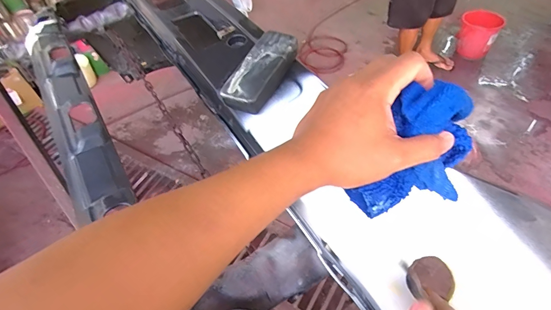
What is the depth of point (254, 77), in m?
0.383
